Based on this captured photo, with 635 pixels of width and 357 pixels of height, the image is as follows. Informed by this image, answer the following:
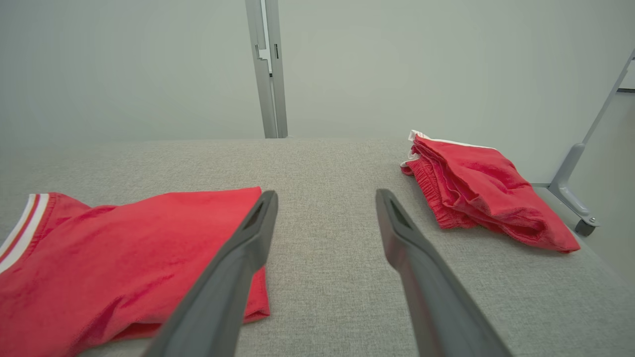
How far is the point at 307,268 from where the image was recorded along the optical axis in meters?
0.222

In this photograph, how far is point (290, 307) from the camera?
194 millimetres

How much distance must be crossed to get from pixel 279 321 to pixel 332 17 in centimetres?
66.9

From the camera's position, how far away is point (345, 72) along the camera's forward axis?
68.1 cm

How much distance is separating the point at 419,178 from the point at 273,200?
23.2cm

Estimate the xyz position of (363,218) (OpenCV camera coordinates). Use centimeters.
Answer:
(5.3, 4.6, 27.4)

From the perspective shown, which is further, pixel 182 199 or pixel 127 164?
pixel 127 164

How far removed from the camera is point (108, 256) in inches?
7.44

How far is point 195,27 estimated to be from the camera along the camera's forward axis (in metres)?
0.615

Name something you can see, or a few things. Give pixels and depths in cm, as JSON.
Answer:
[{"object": "garment", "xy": [124, 258], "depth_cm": 18.9}]

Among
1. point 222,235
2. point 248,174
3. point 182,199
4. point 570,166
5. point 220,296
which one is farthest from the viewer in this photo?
point 570,166

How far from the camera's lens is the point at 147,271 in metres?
0.183

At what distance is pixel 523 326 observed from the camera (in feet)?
0.602

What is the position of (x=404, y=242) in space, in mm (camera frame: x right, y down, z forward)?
(29, 21, 80)

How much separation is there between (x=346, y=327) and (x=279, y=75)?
2.164ft

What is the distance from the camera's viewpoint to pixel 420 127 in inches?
29.93

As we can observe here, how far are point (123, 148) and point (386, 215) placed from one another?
0.515m

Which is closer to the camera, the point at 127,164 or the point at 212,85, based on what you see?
the point at 127,164
